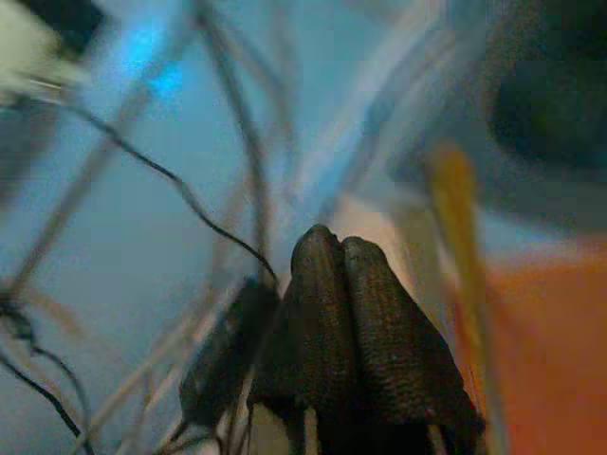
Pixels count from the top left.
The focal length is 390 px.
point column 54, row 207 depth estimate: 321 mm
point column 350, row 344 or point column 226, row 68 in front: Point column 350, row 344
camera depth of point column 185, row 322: 402 mm
